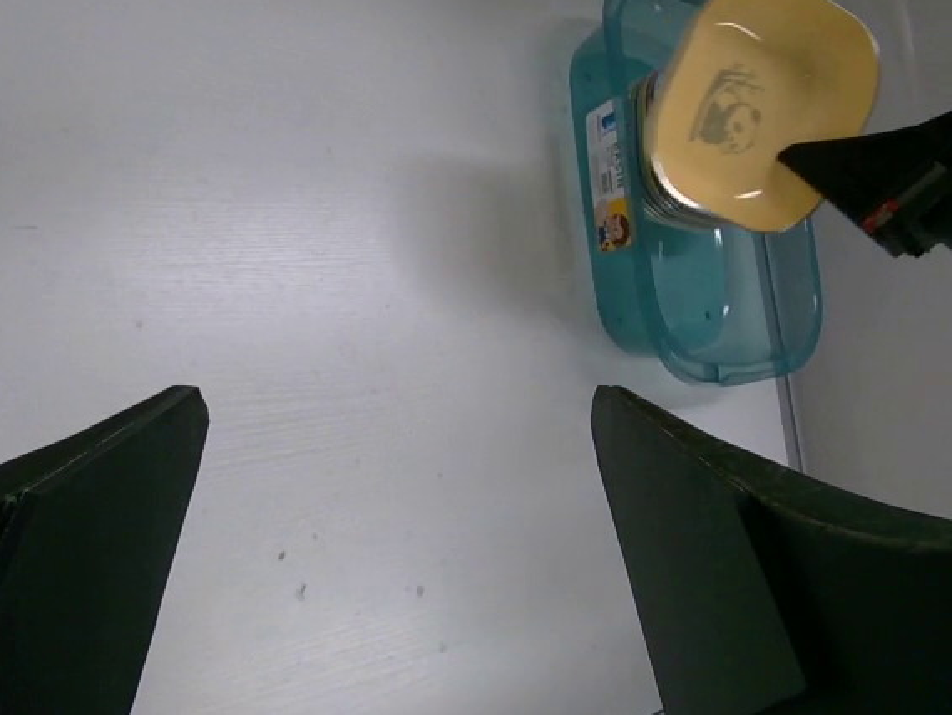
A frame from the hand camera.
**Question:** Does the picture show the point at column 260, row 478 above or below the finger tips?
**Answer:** below

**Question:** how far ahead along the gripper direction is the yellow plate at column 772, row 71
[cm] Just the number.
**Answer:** 32.5

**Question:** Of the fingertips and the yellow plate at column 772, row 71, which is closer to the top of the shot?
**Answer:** the yellow plate at column 772, row 71

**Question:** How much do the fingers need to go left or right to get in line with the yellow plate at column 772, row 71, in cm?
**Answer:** right by 24.2

